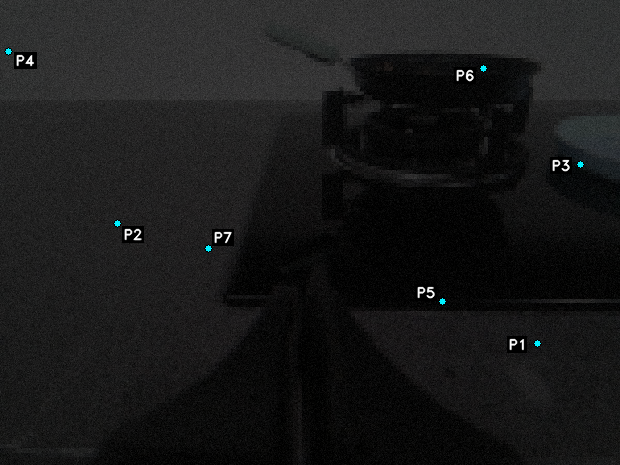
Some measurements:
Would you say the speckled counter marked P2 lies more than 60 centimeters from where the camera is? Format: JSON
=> {"value": false}
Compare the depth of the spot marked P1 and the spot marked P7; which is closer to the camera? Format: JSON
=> {"value": "spot marked P1"}
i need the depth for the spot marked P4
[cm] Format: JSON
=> {"value_cm": 69}
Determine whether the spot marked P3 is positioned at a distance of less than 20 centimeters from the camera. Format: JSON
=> {"value": false}
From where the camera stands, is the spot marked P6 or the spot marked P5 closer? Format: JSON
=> {"value": "spot marked P5"}
